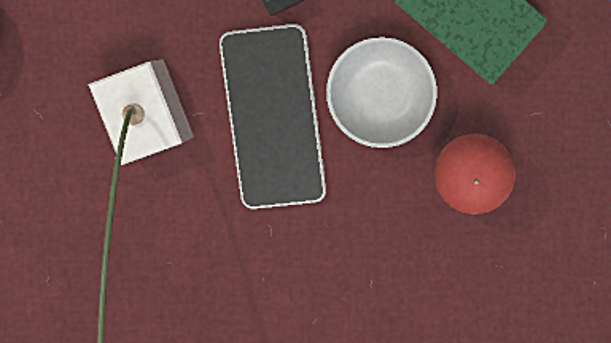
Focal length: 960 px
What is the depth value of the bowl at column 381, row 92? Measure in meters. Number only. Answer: 0.765
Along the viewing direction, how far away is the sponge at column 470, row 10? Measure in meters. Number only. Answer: 0.719
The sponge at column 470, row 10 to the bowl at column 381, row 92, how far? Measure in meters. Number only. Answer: 0.099
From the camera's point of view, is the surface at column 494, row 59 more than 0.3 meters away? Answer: yes
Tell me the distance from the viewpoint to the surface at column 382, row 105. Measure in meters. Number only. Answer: 0.767
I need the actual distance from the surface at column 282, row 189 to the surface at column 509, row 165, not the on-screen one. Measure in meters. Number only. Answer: 0.186
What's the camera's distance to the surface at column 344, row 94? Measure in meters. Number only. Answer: 0.764
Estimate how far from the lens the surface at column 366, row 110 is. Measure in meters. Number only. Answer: 0.769
